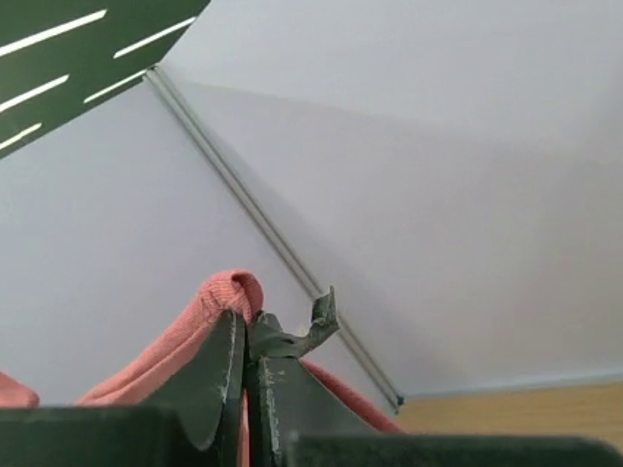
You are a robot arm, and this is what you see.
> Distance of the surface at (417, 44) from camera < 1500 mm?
yes
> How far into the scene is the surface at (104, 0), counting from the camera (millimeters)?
roughly 2519 mm
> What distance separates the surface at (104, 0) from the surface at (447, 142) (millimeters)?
roughly 2130 mm
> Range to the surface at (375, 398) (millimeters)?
roughly 1371 mm
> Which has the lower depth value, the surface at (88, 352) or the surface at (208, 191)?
the surface at (88, 352)
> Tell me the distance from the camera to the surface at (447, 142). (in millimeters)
roughly 961 mm
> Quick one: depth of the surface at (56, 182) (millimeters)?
roughly 1038 mm
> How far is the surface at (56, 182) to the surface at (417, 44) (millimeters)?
roughly 677 mm
